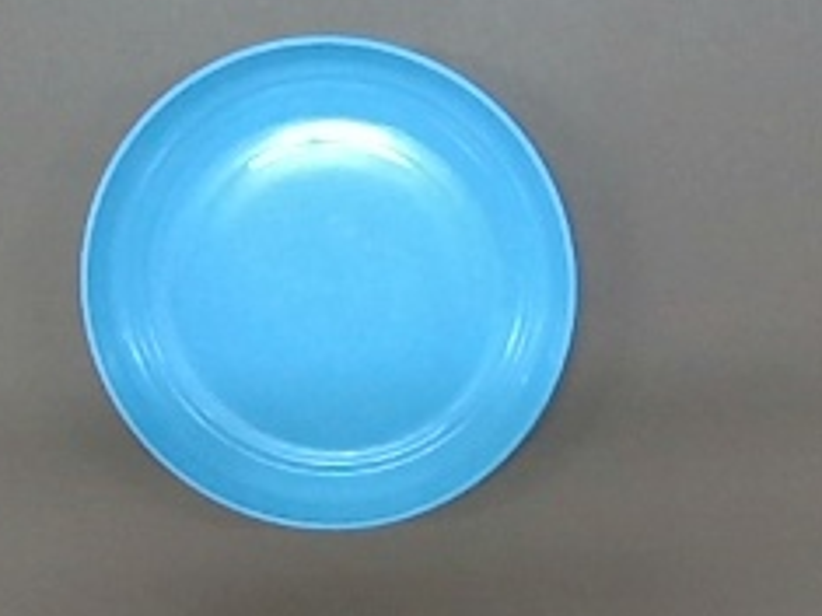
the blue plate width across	7.7 inches
